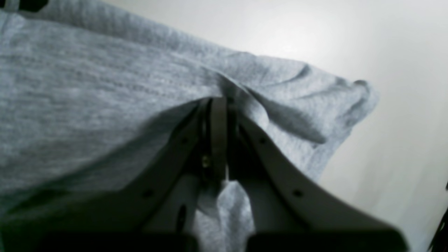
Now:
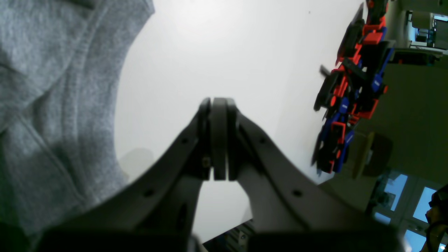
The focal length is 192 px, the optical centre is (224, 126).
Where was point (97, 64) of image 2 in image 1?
hidden
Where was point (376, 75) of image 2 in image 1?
out of view
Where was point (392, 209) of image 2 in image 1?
out of view
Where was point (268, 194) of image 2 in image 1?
on the gripper
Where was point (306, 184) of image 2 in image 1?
on the gripper
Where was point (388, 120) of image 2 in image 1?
out of view
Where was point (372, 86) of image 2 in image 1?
out of view
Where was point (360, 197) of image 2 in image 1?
out of view
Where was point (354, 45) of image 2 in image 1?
out of view
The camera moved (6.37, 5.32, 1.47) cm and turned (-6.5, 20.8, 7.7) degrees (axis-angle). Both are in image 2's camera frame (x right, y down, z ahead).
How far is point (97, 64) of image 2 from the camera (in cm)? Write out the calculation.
In image 1: hidden, so can't triangulate
Depth by eye ~ 12.9 cm
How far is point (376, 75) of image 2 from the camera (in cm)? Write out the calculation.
In image 1: out of view, so can't triangulate
Depth by eye ~ 47.4 cm
